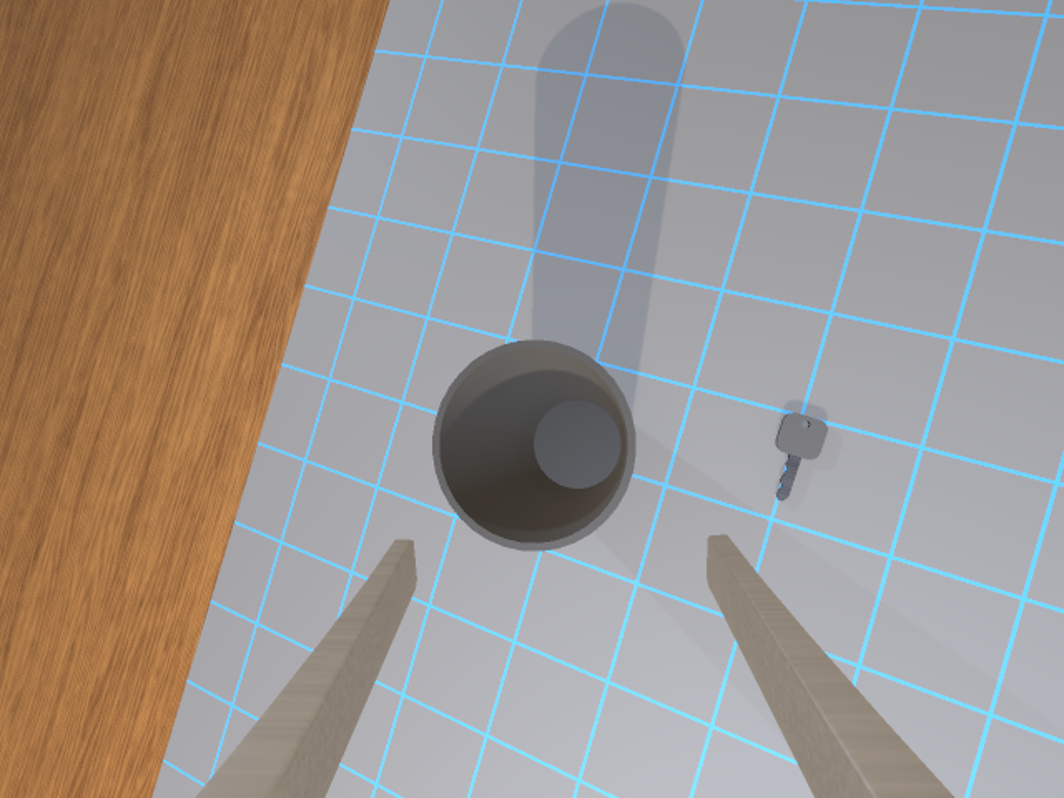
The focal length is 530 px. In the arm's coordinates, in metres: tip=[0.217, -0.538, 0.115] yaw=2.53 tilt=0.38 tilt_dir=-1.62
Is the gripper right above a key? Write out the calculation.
Key: pixel (798, 446)
Going straight down, the gripper lands at: (601, 516)
Offset right in the image ≈ 0.088 m
Offset up in the image ≈ 0.023 m
Image right, in the arm's axes = (cos(yaw), sin(yaw)) = (cos(2.53), sin(2.53)) = (-0.819, 0.574)
Image up, in the arm's axes = (-sin(yaw), cos(yaw)) = (-0.574, -0.819)
Move = offset right × image right + offset up × image up = 0.088 × (-0.819, 0.574) + 0.023 × (-0.574, -0.819) = (-0.085, 0.032) m
Target = tip + move = (0.217, -0.538) + (-0.085, 0.032) = (0.132, -0.506) m
Distance to move = √((-0.085)² + 0.032²) = 0.091 m
Lined up (within 0.02 m)? 0.091 ≥ 0.02, so no
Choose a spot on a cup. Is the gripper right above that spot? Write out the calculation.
Cup: pixel (534, 446)
Going straight down, the gripper lands at: (601, 516)
Offset right in the image ≈ -0.051 m
Offset up in the image ≈ 0.025 m
Image right, in the arm's axes = (cos(yaw), sin(yaw)) = (cos(2.53), sin(2.53)) = (-0.819, 0.574)
Image up, in the arm's axes = (-sin(yaw), cos(yaw)) = (-0.574, -0.819)
Move = offset right × image right + offset up × image up = -0.051 × (-0.819, 0.574) + 0.025 × (-0.574, -0.819) = (0.027, -0.050) m
Target = tip + move = (0.217, -0.538) + (0.027, -0.050) = (0.244, -0.588) m
Distance to move = √(0.027² + (-0.050)²) = 0.057 m
Lined up (within 0.02 m)? 0.057 ≥ 0.02, so no
